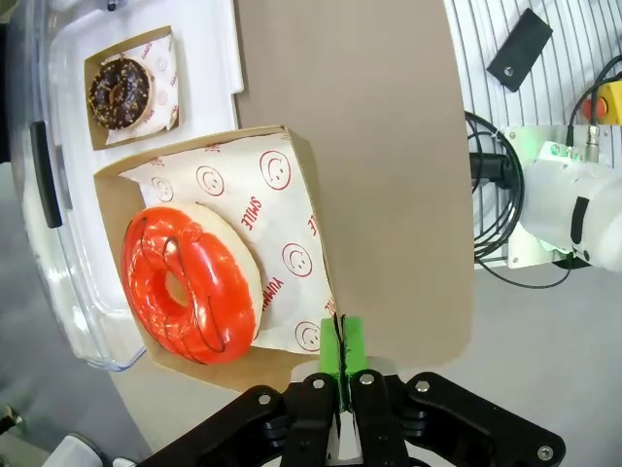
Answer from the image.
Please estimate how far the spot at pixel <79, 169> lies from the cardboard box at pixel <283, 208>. Roughly 428 millimeters.
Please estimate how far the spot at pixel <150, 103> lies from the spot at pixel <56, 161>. Roughly 187 millimeters.
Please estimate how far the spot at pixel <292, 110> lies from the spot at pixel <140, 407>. Roughly 627 millimeters.
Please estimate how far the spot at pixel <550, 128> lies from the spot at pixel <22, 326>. Roughly 2828 millimeters.
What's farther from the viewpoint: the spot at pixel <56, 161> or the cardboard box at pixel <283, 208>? The spot at pixel <56, 161>.
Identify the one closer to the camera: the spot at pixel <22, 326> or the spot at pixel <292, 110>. The spot at pixel <292, 110>.
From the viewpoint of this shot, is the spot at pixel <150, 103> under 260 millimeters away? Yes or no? No.
